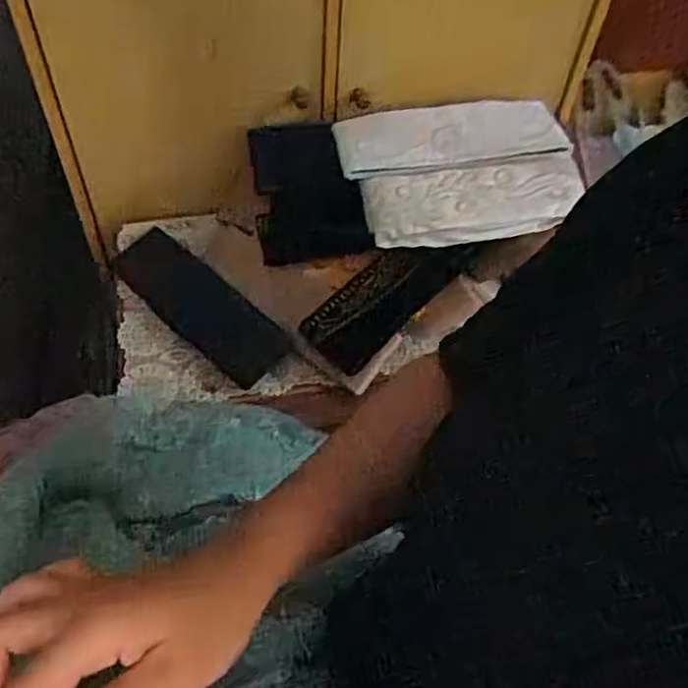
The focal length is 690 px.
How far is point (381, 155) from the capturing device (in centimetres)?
85.1

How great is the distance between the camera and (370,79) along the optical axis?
3.121 feet

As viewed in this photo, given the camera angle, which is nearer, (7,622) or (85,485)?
(7,622)

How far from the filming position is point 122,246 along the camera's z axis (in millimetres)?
969

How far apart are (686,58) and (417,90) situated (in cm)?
61.6

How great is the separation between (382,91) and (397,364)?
413 millimetres

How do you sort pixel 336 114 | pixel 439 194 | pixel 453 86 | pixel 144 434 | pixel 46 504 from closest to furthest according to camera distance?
pixel 46 504 < pixel 144 434 < pixel 439 194 < pixel 336 114 < pixel 453 86

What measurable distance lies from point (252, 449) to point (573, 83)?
76.9 cm

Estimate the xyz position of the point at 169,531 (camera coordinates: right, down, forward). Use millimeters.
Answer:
(-139, 149, 547)

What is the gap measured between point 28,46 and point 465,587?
2.671ft

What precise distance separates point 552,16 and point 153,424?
2.946ft

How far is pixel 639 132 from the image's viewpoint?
3.809 feet

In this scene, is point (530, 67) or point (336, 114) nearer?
point (336, 114)

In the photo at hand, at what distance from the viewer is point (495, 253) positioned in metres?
0.850

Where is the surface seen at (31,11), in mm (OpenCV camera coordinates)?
(-365, -389, 804)

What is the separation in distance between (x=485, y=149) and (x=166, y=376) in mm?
490

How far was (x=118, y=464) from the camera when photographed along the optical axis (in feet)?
1.928

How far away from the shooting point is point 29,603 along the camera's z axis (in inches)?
11.67

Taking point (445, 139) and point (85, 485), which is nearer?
point (85, 485)

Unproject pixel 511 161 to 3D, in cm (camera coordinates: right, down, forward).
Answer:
(21.3, -23.2, 87.4)

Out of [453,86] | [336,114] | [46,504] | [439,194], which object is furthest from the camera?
[453,86]

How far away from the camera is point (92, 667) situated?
0.275 meters

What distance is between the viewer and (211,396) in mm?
819
